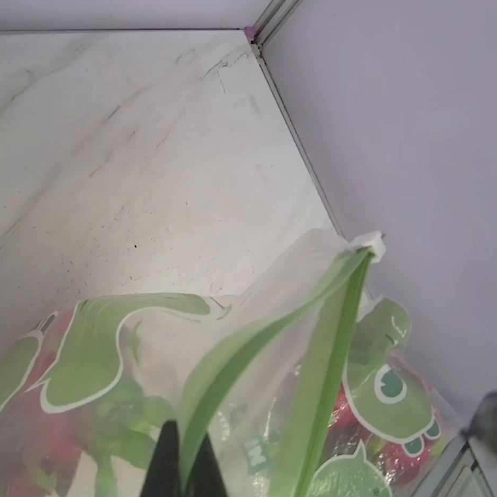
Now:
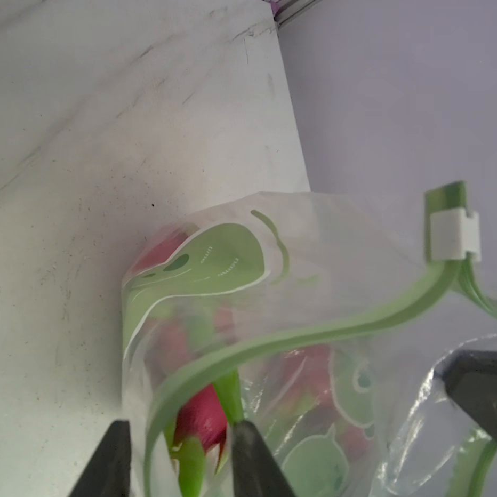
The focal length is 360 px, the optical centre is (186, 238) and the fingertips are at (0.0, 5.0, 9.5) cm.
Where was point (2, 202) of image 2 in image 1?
out of view
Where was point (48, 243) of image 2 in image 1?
[34, 299]
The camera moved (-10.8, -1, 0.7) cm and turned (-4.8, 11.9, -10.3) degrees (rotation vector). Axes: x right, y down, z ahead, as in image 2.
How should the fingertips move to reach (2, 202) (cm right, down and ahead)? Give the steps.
Same point in image 1: out of view, so can't triangulate
Estimated depth ≈ 30.1 cm
Right of the camera ≈ -15.4 cm
Down from the camera ≈ -2.8 cm
Offset = (right, down, depth) - fingertips = (-15.4, -2.8, 30.1) - (0.0, 5.0, 9.5) = (-15.4, -7.8, 20.6) cm
Would the fingertips close on that exact spot? no
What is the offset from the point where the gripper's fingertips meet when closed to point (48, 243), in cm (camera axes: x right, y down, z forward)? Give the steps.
Same point in image 1: (34, 299)
Lens distortion: small
Without the rotation = (34, 299) rotated by (4.8, -11.9, 10.3) degrees = (-69, 235)
Disparity in x = -69 - 48 = -117 px
Pixels from centre = -69 - 186 = -255 px
Depth = (focal length · move right - pixels from centre · move ahead) / disparity = (360 · (-10.8) - (-255) · 0.7) / (-117) = (-3888 - (-178.5)) / (-117) = -3709.5 / (-117) = 31.7 cm
Right of the camera = (x - centre x) · depth / focal length = (48 - 186) · 31.7 / 360 = -12.2 cm
Down from the camera = (y - centre y) · depth / focal length = (243 - 238) · 31.7 / 360 = 0.4 cm
Offset = (right, down, depth) - fingertips = (-12.2, 0.4, 31.7) - (0.0, 5.0, 9.5) = (-12.2, -4.6, 22.2) cm
Would the fingertips close on that exact spot? no
